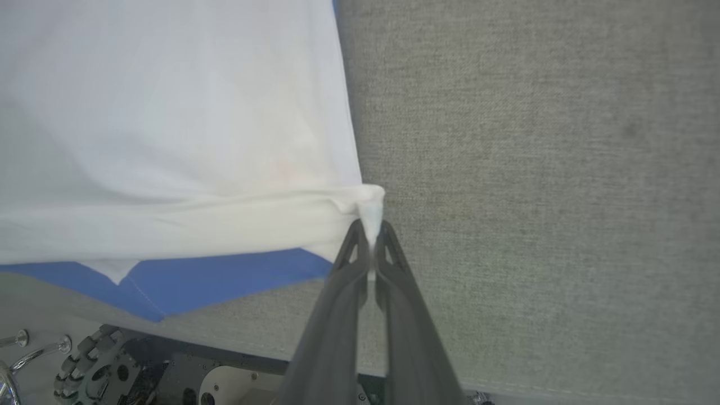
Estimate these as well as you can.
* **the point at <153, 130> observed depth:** 13 cm
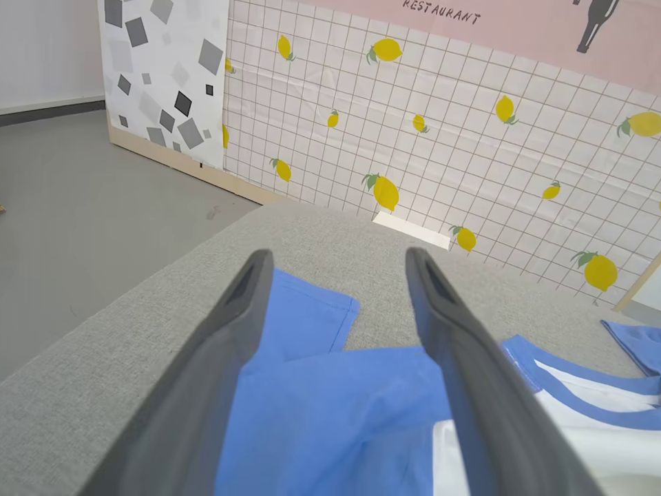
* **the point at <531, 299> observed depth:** 40 cm
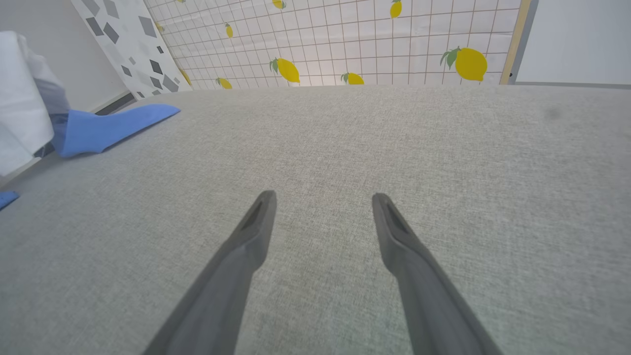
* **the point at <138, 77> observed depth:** 123 cm
